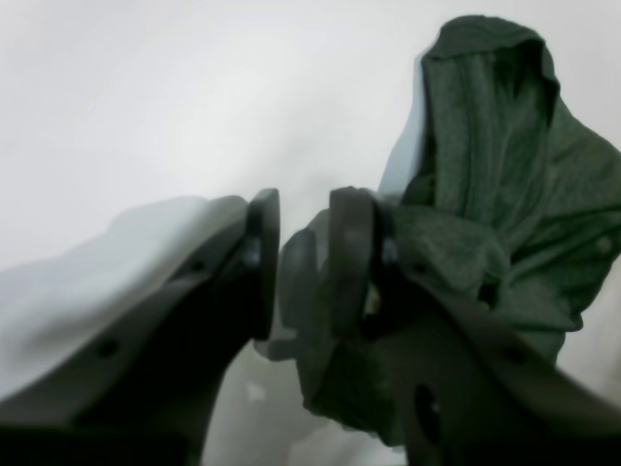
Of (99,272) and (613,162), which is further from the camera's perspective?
(613,162)

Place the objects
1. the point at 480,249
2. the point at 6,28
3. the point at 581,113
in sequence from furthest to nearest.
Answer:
the point at 581,113 > the point at 480,249 > the point at 6,28

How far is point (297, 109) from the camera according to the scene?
145 millimetres

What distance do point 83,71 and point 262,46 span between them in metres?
0.061

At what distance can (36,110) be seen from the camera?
106 mm

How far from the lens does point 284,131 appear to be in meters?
0.144

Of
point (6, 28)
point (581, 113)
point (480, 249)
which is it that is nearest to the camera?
point (6, 28)

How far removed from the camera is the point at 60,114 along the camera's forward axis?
0.357ft

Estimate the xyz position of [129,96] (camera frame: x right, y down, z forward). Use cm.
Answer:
(-5.9, -4.5, 11.7)

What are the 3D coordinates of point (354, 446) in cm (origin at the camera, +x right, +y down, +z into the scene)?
(2.5, 11.9, 19.4)

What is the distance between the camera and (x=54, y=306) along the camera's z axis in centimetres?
11.6

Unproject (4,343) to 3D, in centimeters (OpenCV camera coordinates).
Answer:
(-9.7, 3.5, 11.2)

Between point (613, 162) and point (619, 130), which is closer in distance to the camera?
point (613, 162)

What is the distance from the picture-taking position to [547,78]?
150 mm

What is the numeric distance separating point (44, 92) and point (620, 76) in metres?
0.374

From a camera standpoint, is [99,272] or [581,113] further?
[581,113]

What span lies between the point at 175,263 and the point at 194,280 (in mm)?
60

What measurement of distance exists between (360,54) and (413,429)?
0.145 metres

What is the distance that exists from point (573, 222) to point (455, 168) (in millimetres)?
75

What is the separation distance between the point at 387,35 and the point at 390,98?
0.088ft

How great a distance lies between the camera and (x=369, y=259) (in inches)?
3.38

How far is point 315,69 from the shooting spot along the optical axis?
14.6 centimetres

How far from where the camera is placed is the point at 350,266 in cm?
8.6
